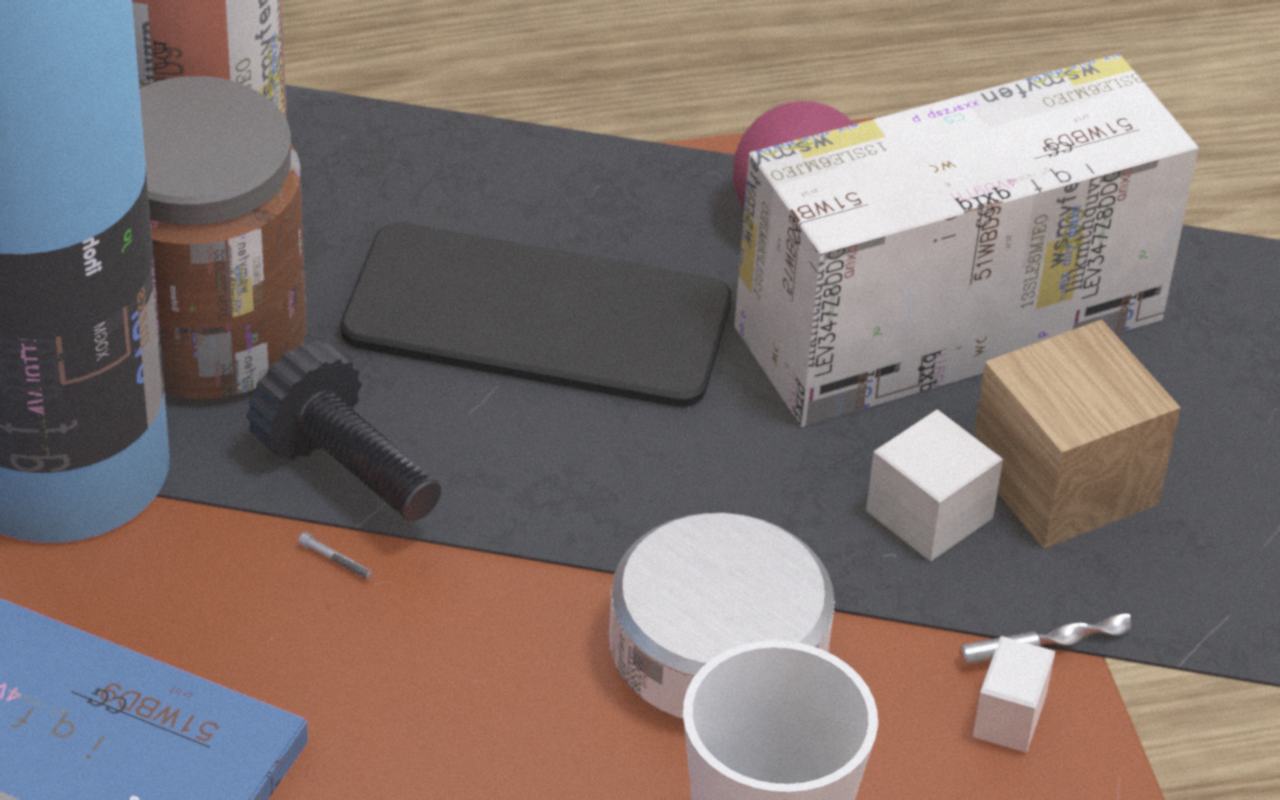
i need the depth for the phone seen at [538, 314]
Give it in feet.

The depth is 4.7 feet.

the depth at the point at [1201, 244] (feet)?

Around 4.9 feet.

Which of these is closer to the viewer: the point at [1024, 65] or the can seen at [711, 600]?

That would be the can seen at [711, 600].

